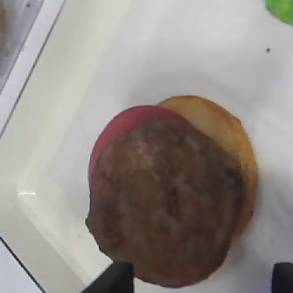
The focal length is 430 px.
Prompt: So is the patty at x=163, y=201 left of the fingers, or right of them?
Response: To center on the patty at x=163, y=201, the arm must translate left.

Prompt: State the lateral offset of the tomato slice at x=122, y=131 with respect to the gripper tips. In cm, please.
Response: Taken left-right from the claw, the tomato slice at x=122, y=131 is located 4.6 cm left.

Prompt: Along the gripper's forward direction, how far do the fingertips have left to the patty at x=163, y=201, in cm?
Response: Along the tool axis, the patty at x=163, y=201 sits beyond the tool tip by 9.6 cm.

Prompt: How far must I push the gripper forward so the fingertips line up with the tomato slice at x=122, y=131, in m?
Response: The along-axis distance from the fingertips to the tomato slice at x=122, y=131 works out to 0.133 m.

